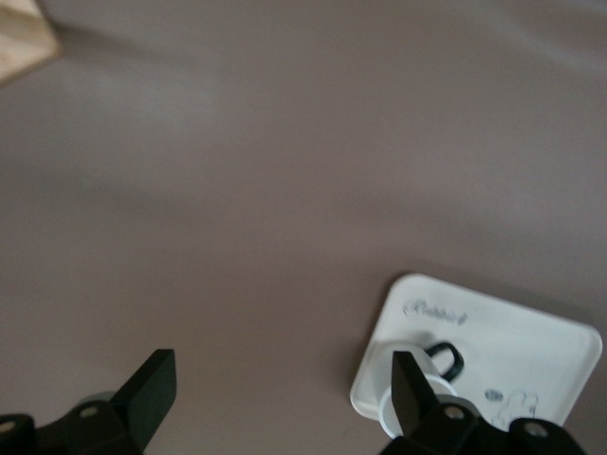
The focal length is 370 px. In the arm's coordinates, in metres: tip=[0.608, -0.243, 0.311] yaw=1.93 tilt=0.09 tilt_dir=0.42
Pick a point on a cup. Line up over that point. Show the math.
Cup: at (439, 379)
Going straight down, the gripper lands at: (297, 235)
Gap right in the picture ≈ 0.160 m
Gap up in the picture ≈ -0.154 m
Picture right, in the arm's axes = (cos(yaw), sin(yaw)) = (cos(1.93), sin(1.93)) = (-0.352, 0.936)
Picture up, in the arm's axes = (-sin(yaw), cos(yaw)) = (-0.936, -0.352)
Move = gap right × picture right + gap up × picture up = 0.160 × (-0.352, 0.936) + (-0.154) × (-0.936, -0.352) = (0.088, 0.204) m
New position = tip + move = (0.608, -0.243) + (0.088, 0.204) = (0.696, -0.039) m
Length of the move = √(0.088² + 0.204²) = 0.222 m
Already lined up (within 0.02 m)? 0.222 ≥ 0.02, so no
